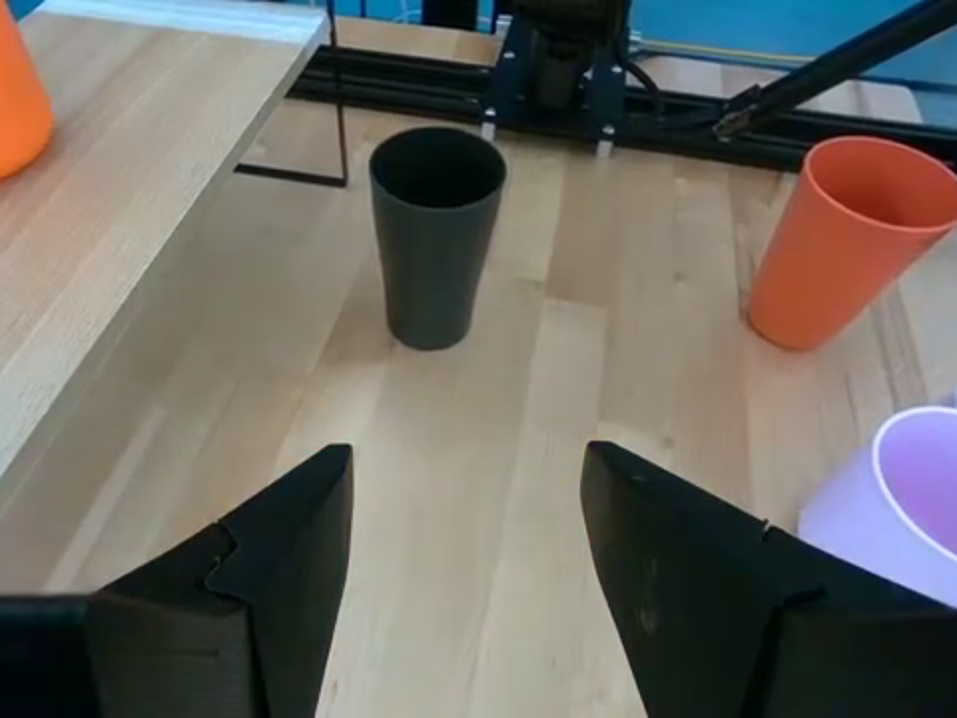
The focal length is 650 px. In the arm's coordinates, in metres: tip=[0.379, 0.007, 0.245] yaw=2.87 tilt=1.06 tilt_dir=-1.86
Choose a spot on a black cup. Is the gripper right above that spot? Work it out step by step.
Black cup: pixel (437, 170)
Spot straight below the gripper: below the picture
Gap right in the picture ≈ 0.012 m
Gap up in the picture ≈ 0.294 m
Picture right, in the arm's axes = (cos(yaw), sin(yaw)) = (cos(2.87), sin(2.87)) = (-0.963, 0.268)
Picture up, in the arm's axes = (-sin(yaw), cos(yaw)) = (-0.268, -0.963)
Move = gap right × picture right + gap up × picture up = 0.012 × (-0.963, 0.268) + 0.294 × (-0.268, -0.963) = (-0.090, -0.280) m
Target = tip + move = (0.379, 0.007) + (-0.090, -0.280) = (0.289, -0.273) m
Length of the move = √((-0.090)² + (-0.280)²) = 0.294 m
Lined up (within 0.02 m)? 0.294 ≥ 0.02, so no
